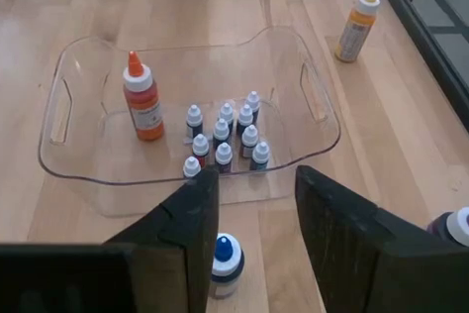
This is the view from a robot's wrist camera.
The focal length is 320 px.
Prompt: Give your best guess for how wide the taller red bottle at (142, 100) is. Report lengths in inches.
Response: The real-world width of the taller red bottle at (142, 100) is close to 1.3 in.

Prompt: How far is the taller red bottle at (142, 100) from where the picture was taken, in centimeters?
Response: The taller red bottle at (142, 100) is at a depth of 33.3 cm.

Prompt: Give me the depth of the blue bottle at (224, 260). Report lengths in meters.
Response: The distance between the lens and the blue bottle at (224, 260) is 0.231 m.

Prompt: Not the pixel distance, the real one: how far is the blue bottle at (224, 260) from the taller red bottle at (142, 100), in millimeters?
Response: A string stretched from the blue bottle at (224, 260) to the taller red bottle at (142, 100) would measure 182 mm.

